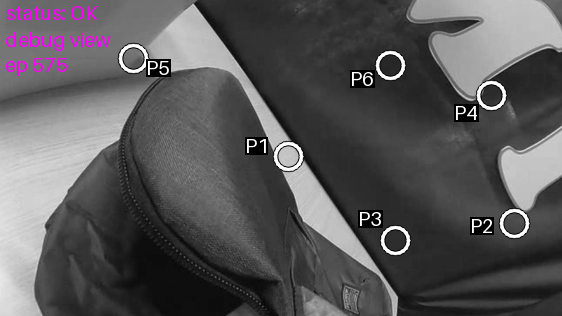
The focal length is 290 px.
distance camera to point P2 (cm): 42.6
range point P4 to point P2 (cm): 31.5
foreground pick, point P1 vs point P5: point P5
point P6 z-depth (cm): 45.3
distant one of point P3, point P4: point P3
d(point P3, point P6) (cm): 42.0
